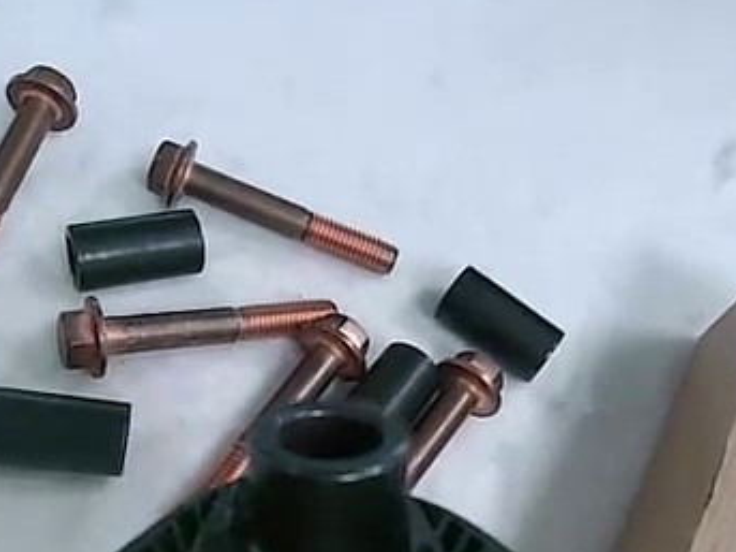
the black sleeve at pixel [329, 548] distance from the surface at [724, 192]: 28 cm
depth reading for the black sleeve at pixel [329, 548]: 12 cm
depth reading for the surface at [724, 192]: 35 cm
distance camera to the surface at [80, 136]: 29 cm
